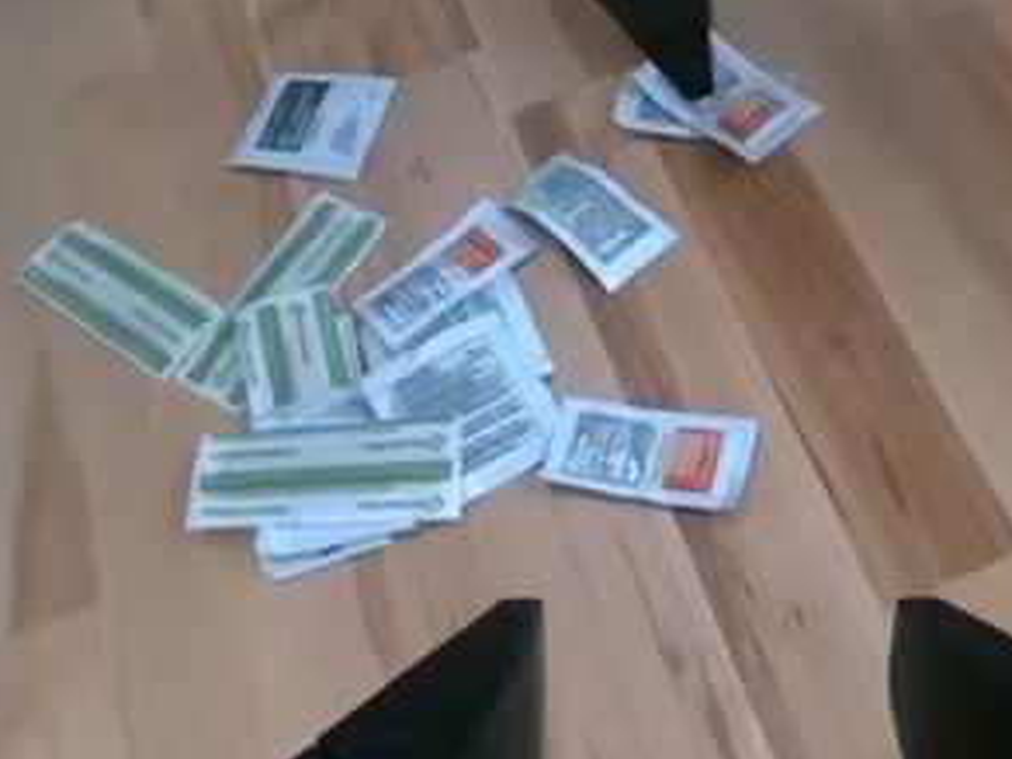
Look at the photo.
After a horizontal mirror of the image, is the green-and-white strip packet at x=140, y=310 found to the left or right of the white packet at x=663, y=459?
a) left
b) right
b) right
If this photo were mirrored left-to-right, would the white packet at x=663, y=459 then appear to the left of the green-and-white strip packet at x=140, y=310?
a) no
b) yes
b) yes
